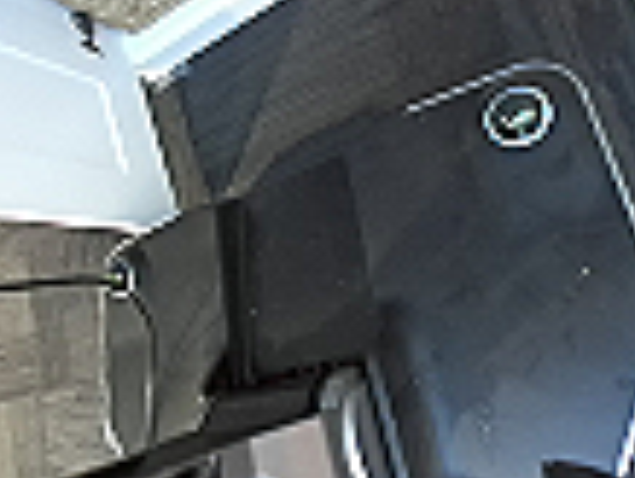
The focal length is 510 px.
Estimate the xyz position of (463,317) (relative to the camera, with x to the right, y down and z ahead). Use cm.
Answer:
(13.0, 7.0, 46.2)

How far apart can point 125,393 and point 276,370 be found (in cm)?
23.9

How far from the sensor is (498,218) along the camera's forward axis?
0.463 metres

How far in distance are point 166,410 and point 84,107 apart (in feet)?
1.875

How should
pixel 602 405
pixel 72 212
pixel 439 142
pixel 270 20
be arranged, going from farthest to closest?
1. pixel 270 20
2. pixel 72 212
3. pixel 439 142
4. pixel 602 405

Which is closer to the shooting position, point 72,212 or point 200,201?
point 72,212

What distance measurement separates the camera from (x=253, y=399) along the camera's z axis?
1.559ft

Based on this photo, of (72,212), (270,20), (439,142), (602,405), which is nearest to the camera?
(602,405)

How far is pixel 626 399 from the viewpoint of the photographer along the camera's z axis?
0.391 m

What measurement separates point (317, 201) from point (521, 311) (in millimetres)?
272

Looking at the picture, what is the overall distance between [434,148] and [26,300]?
116.1 centimetres

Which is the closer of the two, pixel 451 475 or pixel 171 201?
pixel 451 475

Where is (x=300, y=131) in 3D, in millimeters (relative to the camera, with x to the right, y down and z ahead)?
(-32, -193, 911)

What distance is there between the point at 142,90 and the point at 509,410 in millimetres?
917

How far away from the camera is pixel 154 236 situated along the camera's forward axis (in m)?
0.697

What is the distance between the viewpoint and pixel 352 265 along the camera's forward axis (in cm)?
56.5

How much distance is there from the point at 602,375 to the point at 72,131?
83.7 cm

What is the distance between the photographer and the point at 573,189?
435 millimetres

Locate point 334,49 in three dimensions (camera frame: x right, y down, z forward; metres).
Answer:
(0.030, -0.329, 0.885)

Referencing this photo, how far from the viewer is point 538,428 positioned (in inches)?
16.38

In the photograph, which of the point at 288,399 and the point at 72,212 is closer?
the point at 288,399

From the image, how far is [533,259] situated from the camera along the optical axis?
441mm

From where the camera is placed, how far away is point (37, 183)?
770mm
